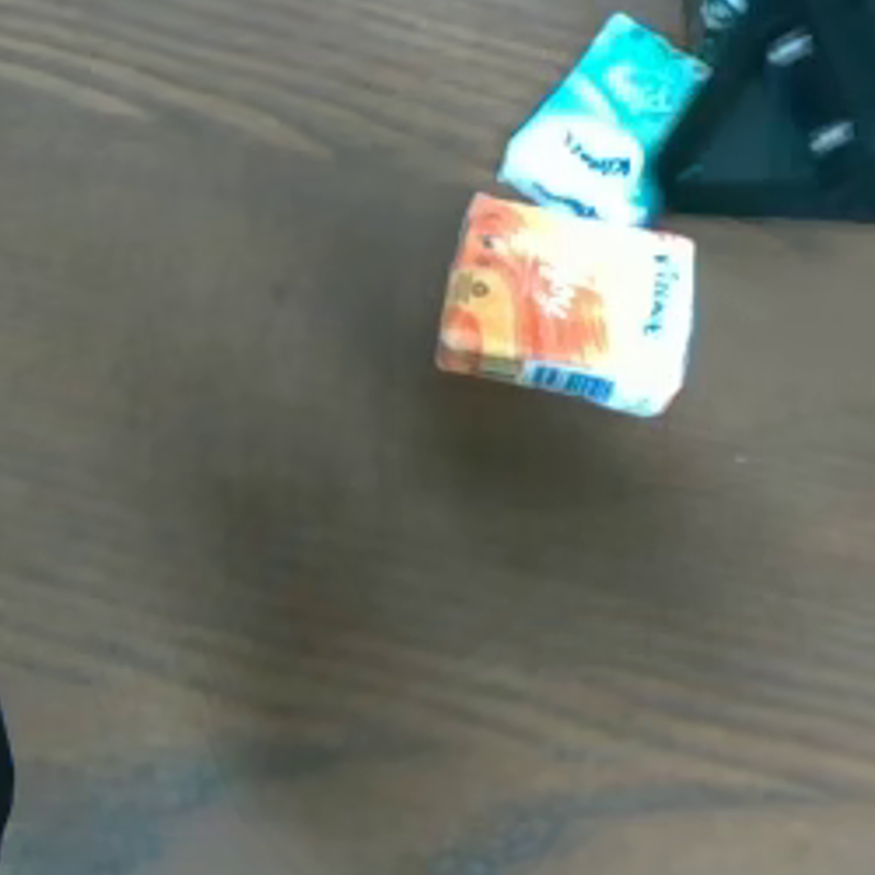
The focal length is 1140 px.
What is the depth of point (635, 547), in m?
0.34
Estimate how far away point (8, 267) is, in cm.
34.5
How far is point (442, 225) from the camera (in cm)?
38.1
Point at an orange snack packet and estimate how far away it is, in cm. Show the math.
Position in the image: (565, 320)
Opposite edges: (449, 281), (692, 332)
Size in pixels = sqrt((692 - 449)^2 + (332 - 281)^2) = 248 px
Physical size: about 7.5 cm
Depth = focal length * physical size / size in pixels = 1140 * 7.5 / 248 = 34.5 cm
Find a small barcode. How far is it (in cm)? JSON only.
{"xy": [589, 386], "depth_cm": 34.4}
